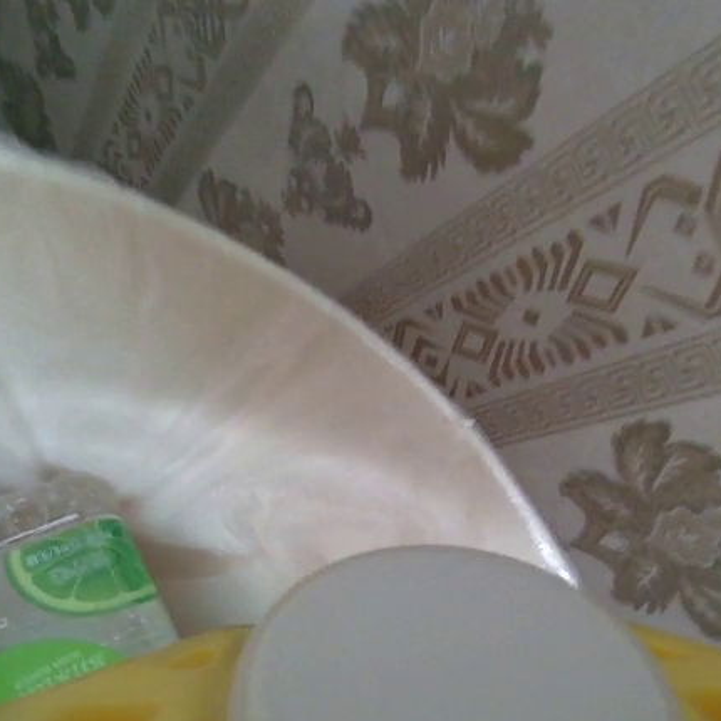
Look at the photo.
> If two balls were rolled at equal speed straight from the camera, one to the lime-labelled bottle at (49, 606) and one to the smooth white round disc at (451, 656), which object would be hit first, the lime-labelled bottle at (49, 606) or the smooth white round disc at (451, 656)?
the smooth white round disc
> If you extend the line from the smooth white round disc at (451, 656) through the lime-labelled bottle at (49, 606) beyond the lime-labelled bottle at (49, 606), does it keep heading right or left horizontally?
left
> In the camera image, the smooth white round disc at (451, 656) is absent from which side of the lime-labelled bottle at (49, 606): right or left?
left
